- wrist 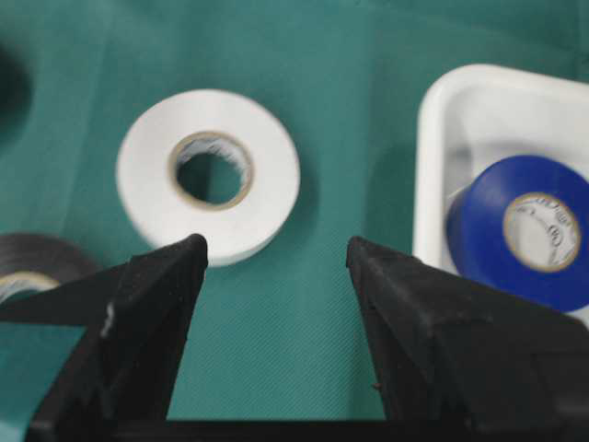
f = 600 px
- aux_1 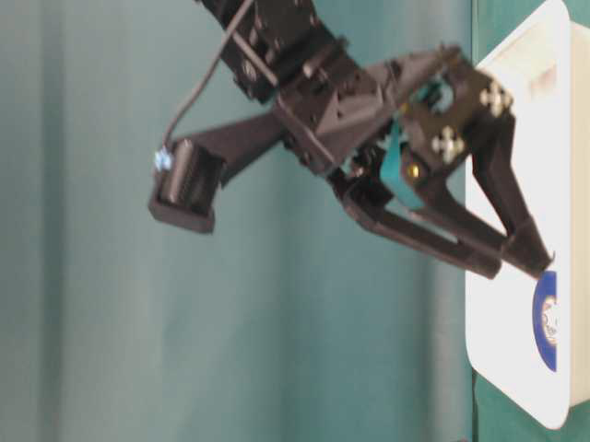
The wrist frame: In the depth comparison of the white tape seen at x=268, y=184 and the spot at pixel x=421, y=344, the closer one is the spot at pixel x=421, y=344.
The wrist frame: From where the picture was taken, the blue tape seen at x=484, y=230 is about 261mm away.
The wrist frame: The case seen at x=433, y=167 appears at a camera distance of 244mm.
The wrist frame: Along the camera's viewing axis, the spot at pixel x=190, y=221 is 245mm out.
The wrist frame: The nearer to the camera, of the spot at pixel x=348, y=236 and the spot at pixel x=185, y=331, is the spot at pixel x=185, y=331.
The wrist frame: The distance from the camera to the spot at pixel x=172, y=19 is 291mm.
